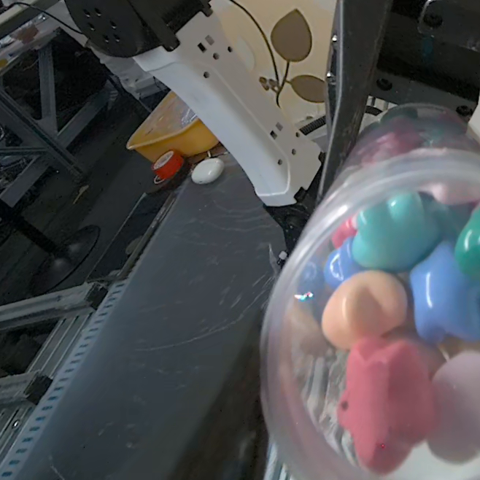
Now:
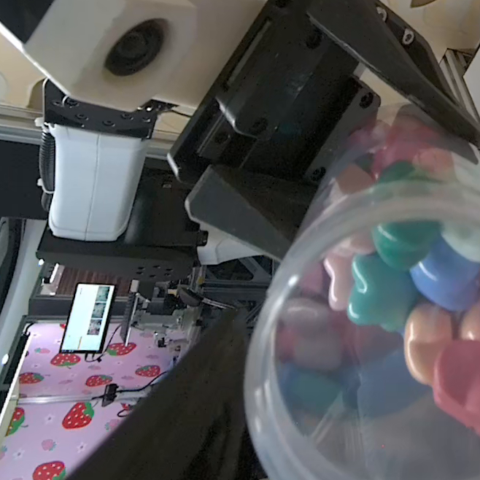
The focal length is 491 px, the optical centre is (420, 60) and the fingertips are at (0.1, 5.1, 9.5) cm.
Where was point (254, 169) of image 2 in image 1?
[386, 29]
